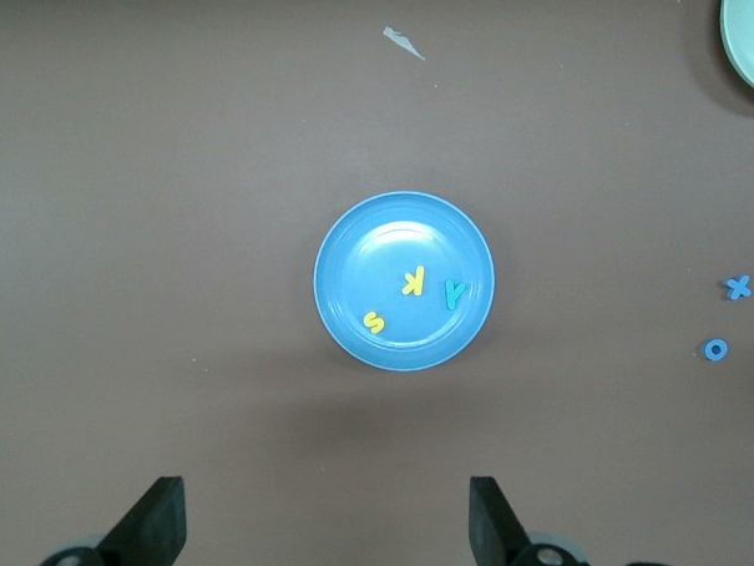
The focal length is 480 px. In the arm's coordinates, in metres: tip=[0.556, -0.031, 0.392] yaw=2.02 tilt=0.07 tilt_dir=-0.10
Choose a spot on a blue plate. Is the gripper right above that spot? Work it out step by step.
Blue plate: pixel (403, 273)
Spot straight below the gripper: (363, 307)
Gap right in the image ~ 0.045 m
Gap up in the image ~ 0.037 m
Image right, in the arm's axes = (cos(yaw), sin(yaw)) = (cos(2.02), sin(2.02)) = (-0.434, 0.901)
Image up, in the arm's axes = (-sin(yaw), cos(yaw)) = (-0.901, -0.434)
Move = gap right * image right + gap up * image up = 0.045 * (-0.434, 0.901) + 0.037 * (-0.901, -0.434) = (-0.053, 0.024) m
New position = tip + move = (0.556, -0.031) + (-0.053, 0.024) = (0.503, -0.007) m
Length of the move = sqrt((-0.053)**2 + 0.024**2) = 0.058 m
Lined up (within 0.02 m)? 0.058 >= 0.02, so no
